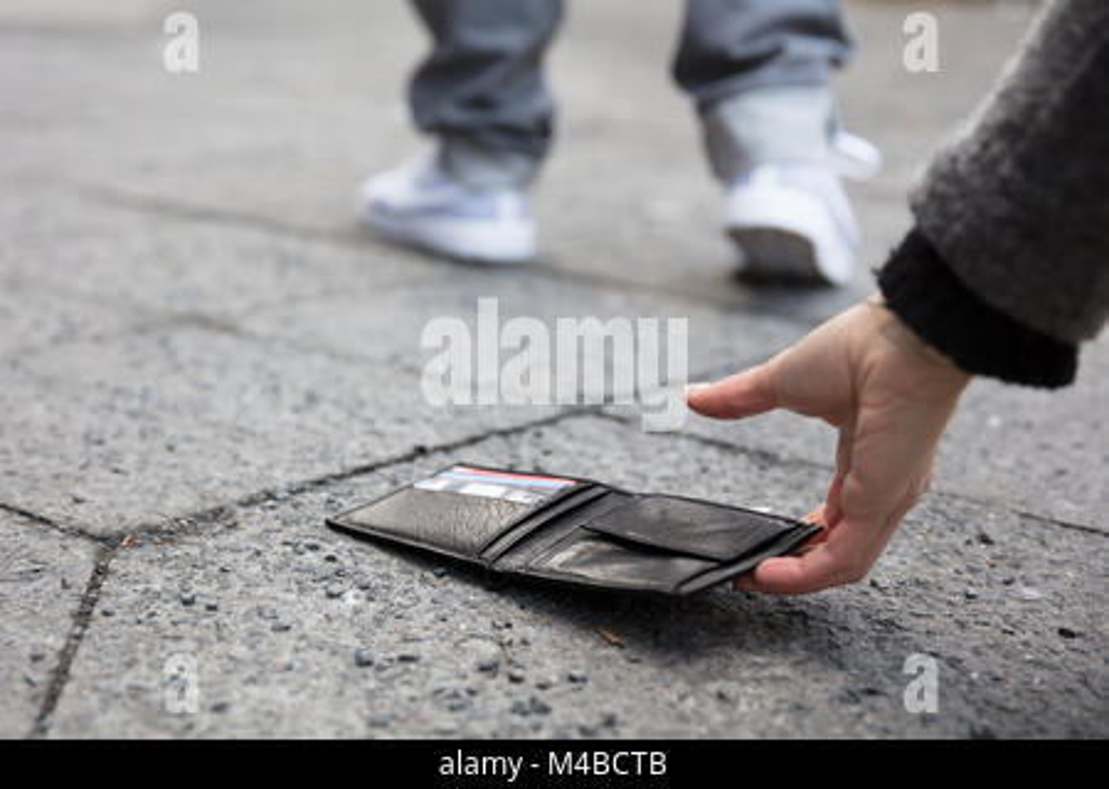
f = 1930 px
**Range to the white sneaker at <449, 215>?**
The distance from the camera to the white sneaker at <449, 215> is 180.5 centimetres.

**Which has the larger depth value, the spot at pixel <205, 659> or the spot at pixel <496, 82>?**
When the spot at pixel <205, 659> and the spot at pixel <496, 82> are compared by camera distance, the farther is the spot at pixel <496, 82>.

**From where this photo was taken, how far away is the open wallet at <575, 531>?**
The distance from the camera to the open wallet at <575, 531> is 101.6 centimetres.

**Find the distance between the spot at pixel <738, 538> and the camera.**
The spot at pixel <738, 538> has a depth from the camera of 97.1 centimetres.

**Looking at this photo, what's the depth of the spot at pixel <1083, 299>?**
The spot at pixel <1083, 299> appears at a camera distance of 82.9 centimetres.

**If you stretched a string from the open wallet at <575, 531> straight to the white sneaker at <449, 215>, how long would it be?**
The direct distance between the open wallet at <575, 531> and the white sneaker at <449, 215> works out to 83.1 centimetres.

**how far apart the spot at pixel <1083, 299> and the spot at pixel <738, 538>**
The estimated distance from the spot at pixel <738, 538> to the spot at pixel <1083, 299> is 22.6 centimetres.

